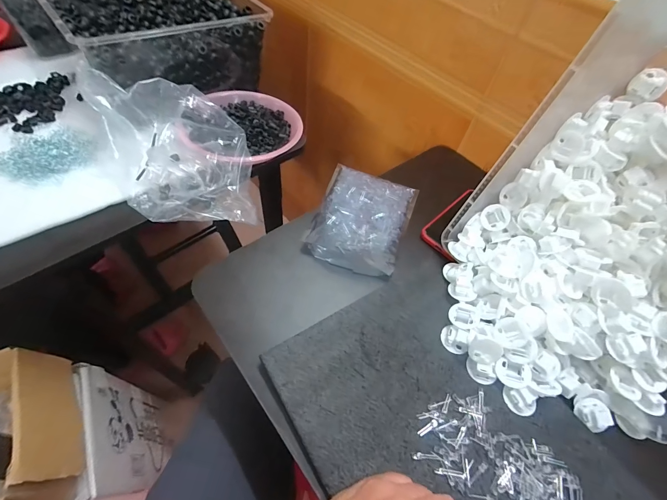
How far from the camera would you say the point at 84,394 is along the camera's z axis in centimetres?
57.4

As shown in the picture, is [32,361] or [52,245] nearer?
[52,245]

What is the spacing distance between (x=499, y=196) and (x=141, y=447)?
2.688 feet

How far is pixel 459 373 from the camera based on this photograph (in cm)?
34.6

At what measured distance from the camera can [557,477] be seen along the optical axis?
293 mm

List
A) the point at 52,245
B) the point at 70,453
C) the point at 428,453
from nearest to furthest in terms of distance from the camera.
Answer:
1. the point at 428,453
2. the point at 52,245
3. the point at 70,453

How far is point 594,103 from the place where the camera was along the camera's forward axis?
1.186 ft

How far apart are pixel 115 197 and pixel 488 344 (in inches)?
19.90

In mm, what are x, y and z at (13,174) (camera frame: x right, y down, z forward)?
(-444, -105, 447)

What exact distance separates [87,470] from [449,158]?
75.1 cm

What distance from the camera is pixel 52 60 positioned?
1.984 feet

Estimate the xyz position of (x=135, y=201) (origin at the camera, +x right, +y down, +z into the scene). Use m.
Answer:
(-0.276, -0.067, 0.448)

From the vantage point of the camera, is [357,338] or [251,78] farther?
[251,78]

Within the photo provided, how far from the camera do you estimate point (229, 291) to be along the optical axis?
1.271 ft

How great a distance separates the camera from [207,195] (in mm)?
437

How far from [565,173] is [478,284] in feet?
0.520

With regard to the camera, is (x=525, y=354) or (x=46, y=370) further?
(x=46, y=370)

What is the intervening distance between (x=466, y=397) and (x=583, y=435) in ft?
0.393

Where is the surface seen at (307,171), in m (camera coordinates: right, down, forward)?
(-0.078, -0.234, 0.958)

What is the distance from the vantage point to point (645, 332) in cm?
31.7

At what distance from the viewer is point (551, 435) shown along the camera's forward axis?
31.7 centimetres

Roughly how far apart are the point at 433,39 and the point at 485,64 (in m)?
0.107

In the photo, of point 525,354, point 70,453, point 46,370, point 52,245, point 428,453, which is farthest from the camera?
point 46,370
